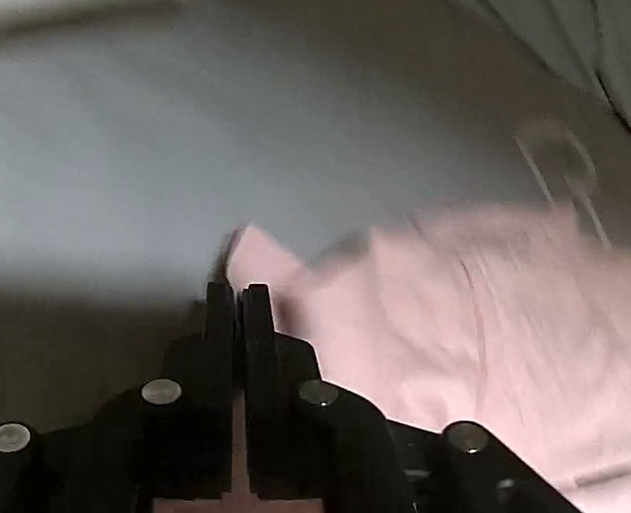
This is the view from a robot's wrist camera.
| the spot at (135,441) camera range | 7 centimetres |
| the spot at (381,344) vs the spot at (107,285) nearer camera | the spot at (107,285) |
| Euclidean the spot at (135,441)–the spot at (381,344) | 10 centimetres |
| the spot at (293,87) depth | 21 centimetres |
